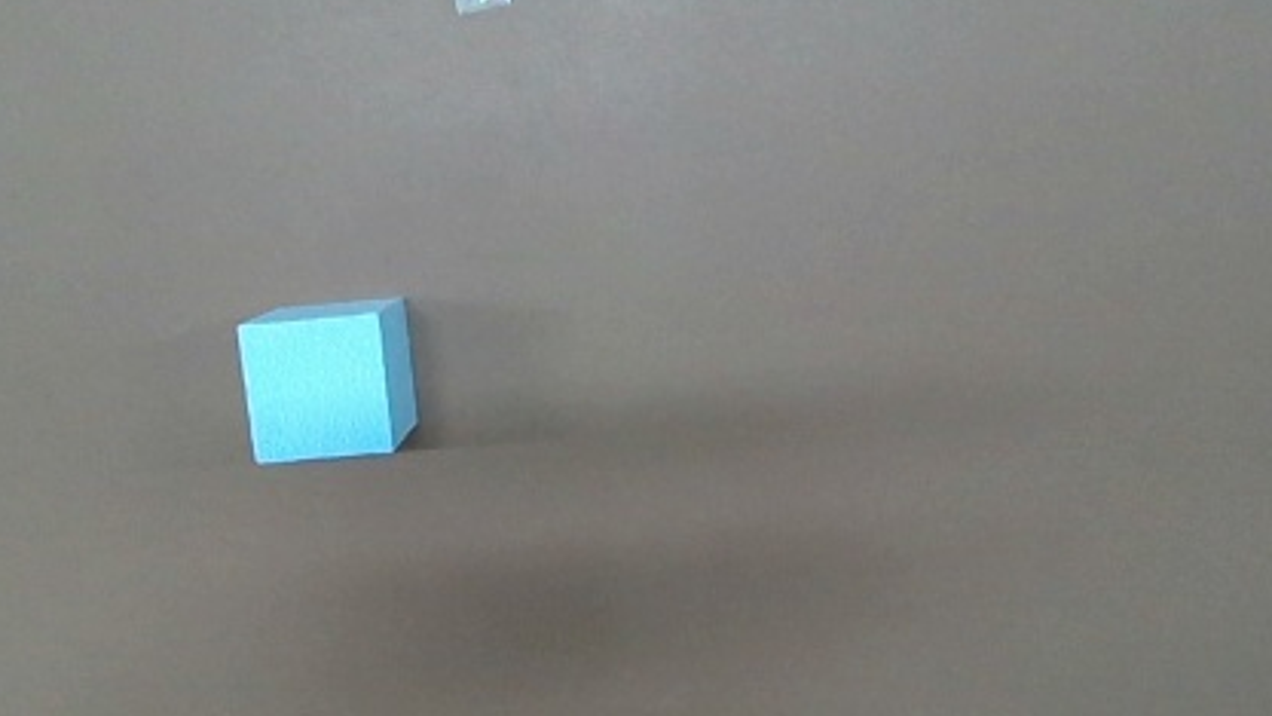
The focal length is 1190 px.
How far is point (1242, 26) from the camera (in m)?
0.51
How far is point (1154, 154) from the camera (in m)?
0.52
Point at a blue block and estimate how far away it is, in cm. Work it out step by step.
Pixel: (328, 384)
Edge pixels: (321, 308), (337, 457)
Size in the image = √((337 − 321)² + (457 − 308)²) = 150 px
Actual size ≈ 6.3 cm
Depth = focal length × actual size ÷ size in the image = 1190 × 6.3 ÷ 150 = 50.0 cm
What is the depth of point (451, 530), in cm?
56.2
